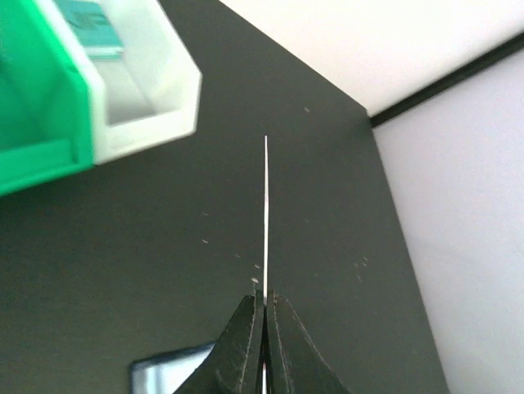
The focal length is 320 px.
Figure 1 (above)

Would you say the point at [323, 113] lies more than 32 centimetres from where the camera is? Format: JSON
{"answer": true}
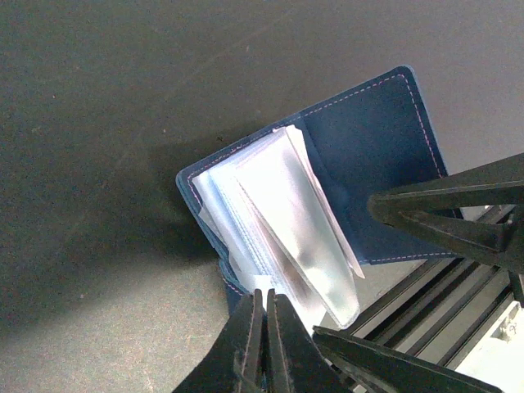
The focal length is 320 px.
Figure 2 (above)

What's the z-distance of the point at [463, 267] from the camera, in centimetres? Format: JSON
{"answer_cm": 28.7}
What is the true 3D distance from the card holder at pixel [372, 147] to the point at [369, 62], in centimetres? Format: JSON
{"answer_cm": 10.6}
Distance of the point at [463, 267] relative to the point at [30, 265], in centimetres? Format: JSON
{"answer_cm": 31.9}
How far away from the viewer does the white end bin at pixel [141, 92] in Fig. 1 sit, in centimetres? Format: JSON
{"answer_cm": 35.6}
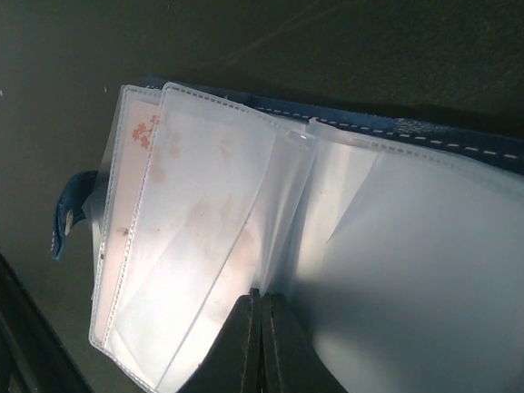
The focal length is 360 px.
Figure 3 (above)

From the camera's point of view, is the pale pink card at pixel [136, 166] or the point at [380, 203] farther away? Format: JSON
{"answer": "pale pink card at pixel [136, 166]"}
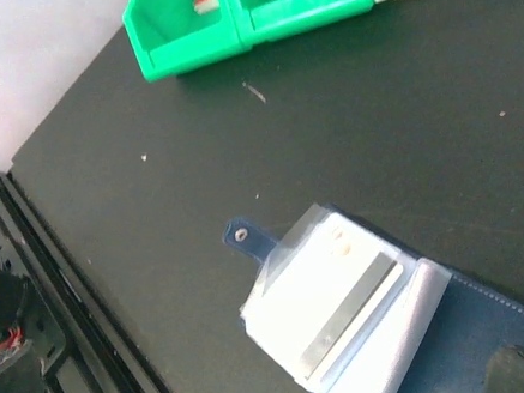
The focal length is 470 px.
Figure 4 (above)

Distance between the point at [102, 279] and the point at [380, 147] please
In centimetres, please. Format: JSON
{"answer_cm": 26.2}
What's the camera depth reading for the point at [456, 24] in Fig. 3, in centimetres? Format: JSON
{"answer_cm": 7.2}
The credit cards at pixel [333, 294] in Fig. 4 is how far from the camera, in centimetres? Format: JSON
{"answer_cm": 27.9}
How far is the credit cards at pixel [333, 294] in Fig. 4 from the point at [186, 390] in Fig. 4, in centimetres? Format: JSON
{"answer_cm": 12.4}
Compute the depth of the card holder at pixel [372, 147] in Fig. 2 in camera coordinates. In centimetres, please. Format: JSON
{"answer_cm": 16.0}
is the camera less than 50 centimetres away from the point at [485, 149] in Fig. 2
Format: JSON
{"answer": true}
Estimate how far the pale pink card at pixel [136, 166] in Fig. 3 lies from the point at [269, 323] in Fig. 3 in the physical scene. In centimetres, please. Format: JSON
{"answer_cm": 7.2}
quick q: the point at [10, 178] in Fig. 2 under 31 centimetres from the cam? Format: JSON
{"answer": true}
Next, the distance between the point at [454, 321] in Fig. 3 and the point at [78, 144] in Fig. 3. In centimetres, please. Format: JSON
{"answer_cm": 17.5}
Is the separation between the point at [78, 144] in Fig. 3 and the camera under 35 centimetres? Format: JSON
{"answer": true}
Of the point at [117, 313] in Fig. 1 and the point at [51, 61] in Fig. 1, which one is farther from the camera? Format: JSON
{"answer": "point at [117, 313] in Fig. 1"}
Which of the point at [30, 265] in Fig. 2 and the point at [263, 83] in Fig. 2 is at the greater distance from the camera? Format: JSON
{"answer": "point at [263, 83] in Fig. 2"}
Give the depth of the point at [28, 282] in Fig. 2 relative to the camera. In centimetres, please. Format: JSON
{"answer_cm": 12.8}
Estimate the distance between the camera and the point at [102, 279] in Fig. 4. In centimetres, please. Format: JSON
{"answer_cm": 41.1}
